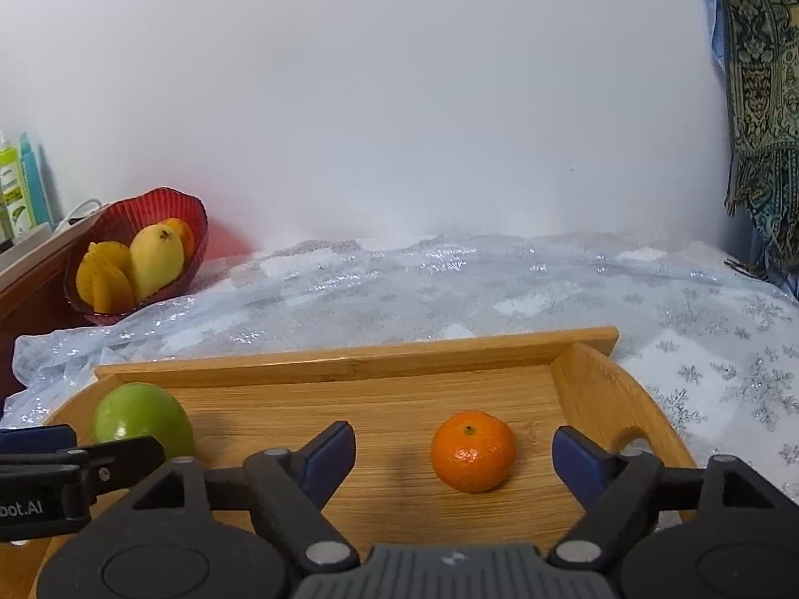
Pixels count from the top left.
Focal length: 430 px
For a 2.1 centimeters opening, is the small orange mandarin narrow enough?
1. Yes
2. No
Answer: 2
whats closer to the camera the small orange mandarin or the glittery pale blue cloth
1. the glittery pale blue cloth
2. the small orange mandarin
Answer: 2
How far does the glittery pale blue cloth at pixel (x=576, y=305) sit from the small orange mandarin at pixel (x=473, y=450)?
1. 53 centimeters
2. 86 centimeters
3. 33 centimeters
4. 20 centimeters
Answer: 4
